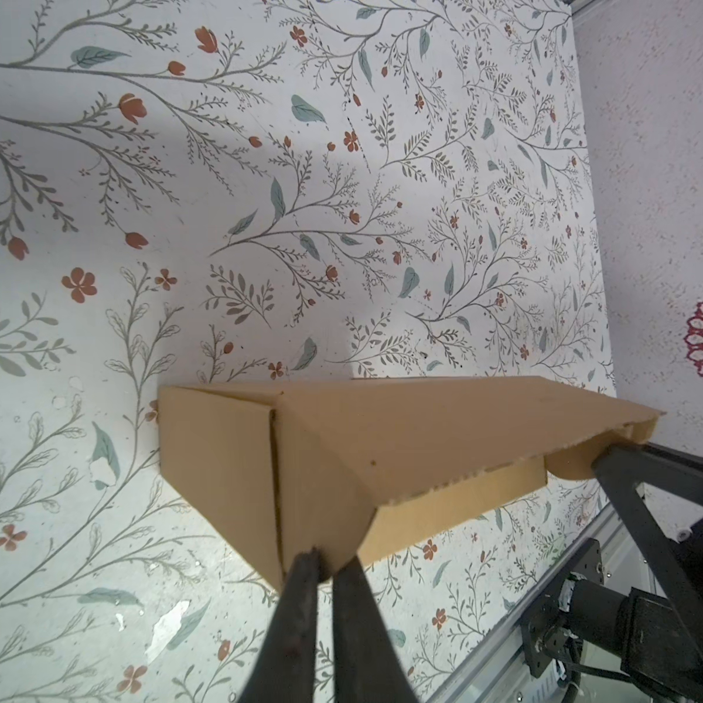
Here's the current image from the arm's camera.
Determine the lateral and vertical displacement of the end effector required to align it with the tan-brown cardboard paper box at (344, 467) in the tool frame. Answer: 0.3cm right, 2.4cm up
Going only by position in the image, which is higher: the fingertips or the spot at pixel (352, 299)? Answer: the spot at pixel (352, 299)
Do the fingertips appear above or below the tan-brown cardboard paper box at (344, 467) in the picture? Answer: below
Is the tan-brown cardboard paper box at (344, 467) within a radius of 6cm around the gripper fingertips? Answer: yes
